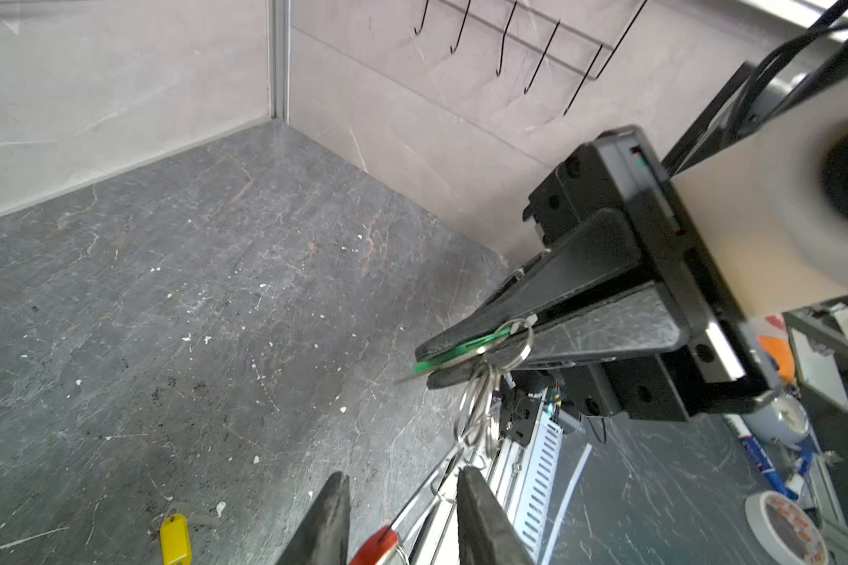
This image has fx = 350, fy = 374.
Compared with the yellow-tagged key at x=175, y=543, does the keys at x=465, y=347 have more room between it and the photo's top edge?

no

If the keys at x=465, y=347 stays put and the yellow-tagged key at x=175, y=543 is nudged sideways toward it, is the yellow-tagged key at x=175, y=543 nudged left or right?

right

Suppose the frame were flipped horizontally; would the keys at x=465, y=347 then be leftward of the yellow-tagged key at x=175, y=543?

yes

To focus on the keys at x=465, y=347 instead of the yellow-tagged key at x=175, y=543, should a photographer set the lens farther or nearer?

nearer

